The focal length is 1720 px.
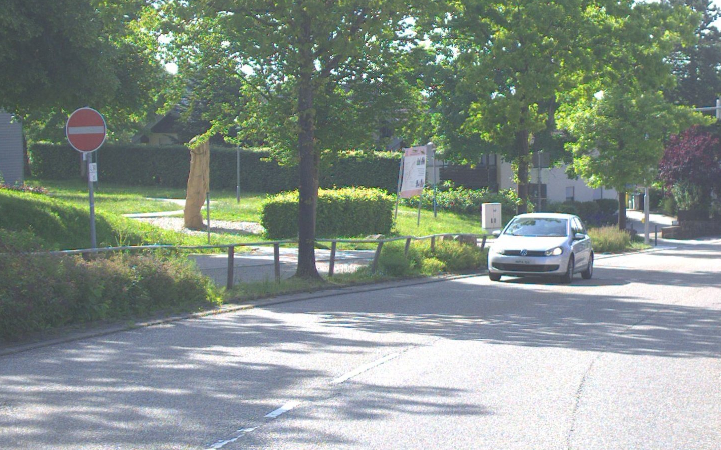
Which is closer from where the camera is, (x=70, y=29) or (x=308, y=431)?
(x=308, y=431)

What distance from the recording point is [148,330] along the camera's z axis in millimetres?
20279

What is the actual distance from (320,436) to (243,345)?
7.08m

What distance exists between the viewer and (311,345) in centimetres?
1876

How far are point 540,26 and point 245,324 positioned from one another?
25.4 m

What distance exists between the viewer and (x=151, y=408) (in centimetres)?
1301

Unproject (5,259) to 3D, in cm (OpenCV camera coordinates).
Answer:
(-377, 37, 1832)

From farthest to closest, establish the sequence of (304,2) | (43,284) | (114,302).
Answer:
(304,2), (114,302), (43,284)

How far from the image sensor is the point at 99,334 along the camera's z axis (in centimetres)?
1915

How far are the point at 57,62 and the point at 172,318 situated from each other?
22.4 metres

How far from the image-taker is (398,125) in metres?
49.0

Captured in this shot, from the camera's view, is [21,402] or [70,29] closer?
[21,402]

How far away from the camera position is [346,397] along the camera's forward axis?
13.9m

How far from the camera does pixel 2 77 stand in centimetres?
4091

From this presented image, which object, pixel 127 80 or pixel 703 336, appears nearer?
pixel 703 336

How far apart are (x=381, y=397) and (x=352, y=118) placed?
38293mm

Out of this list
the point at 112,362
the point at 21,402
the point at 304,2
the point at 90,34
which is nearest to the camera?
the point at 21,402

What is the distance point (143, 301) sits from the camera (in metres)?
21.8

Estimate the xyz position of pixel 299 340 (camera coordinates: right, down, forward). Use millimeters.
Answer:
(-694, 1296, 19423)

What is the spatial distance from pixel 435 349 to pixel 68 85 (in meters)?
26.2

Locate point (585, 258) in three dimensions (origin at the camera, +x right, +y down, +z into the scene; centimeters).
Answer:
(476, 71, 3627)

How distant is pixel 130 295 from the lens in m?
21.4

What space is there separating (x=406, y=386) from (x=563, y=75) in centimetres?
2993
